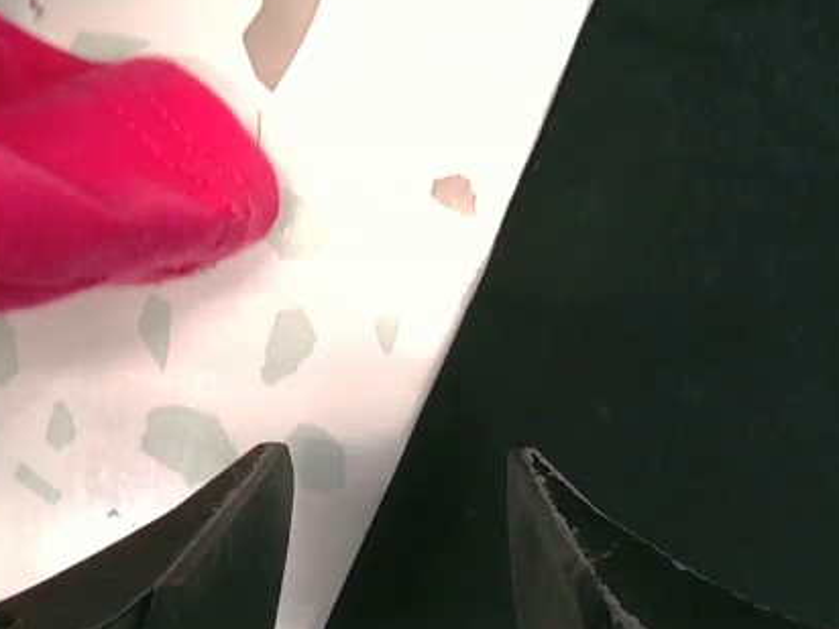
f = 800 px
If the end effector travels 7.7 cm straight along where it's pointed, does it stop short of the black cloth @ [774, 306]?
A. No
B. Yes

A. No

Before grasping the black cloth, should you move the gripper right?
A. Yes
B. No

A. Yes

